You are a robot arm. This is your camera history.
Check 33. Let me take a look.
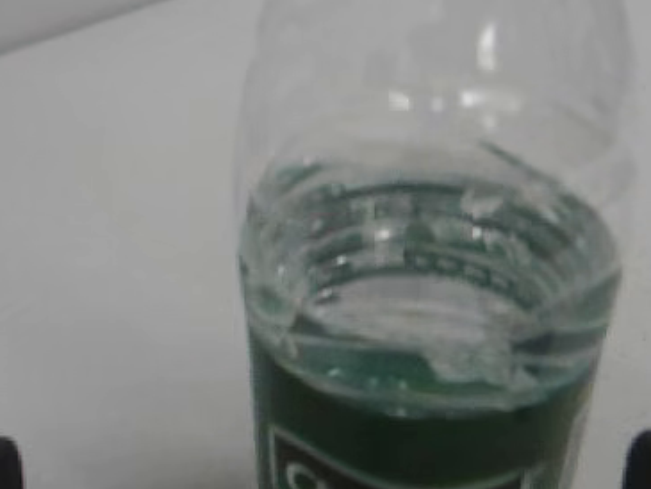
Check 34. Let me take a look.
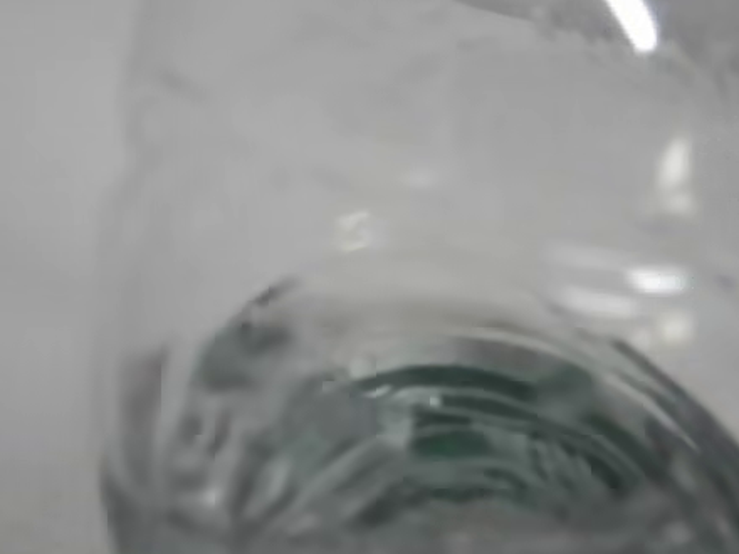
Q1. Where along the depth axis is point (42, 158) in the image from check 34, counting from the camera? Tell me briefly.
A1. 12.0 in, roughly.

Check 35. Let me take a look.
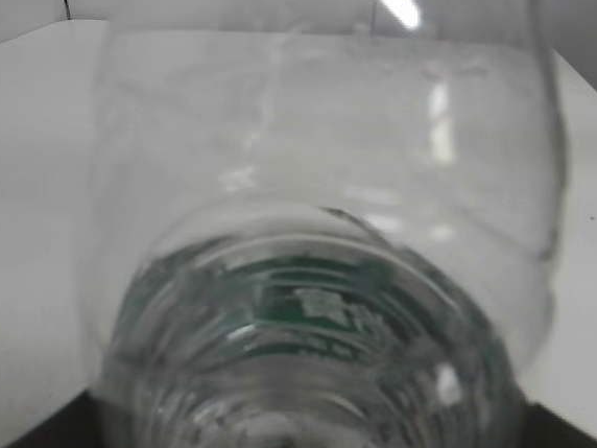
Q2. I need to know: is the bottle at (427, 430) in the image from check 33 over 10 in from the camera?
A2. Nope

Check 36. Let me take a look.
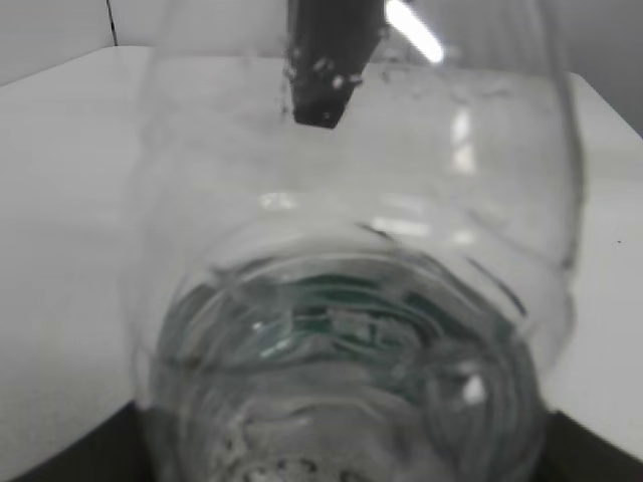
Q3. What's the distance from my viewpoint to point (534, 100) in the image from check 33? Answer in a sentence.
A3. That's 15.3 in.

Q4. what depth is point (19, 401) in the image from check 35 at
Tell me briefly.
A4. Roughly 6.7 in from the viewpoint.

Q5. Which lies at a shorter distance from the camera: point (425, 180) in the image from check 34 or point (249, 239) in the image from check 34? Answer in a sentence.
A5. Point (249, 239) in the image from check 34 is closer.

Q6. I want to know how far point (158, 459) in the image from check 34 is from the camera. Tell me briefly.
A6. Looks like 7.8 in.

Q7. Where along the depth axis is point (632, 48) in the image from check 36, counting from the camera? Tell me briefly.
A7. Approximately 22.7 in.

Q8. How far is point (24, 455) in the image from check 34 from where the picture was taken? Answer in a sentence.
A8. Point (24, 455) in the image from check 34 sits about 7.4 in away.

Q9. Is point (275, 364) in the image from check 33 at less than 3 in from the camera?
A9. Nope

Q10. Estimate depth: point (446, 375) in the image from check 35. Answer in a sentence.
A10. Its depth is about 3.8 in.

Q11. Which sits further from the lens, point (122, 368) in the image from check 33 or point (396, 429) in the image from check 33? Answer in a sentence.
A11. Point (122, 368) in the image from check 33 is further.

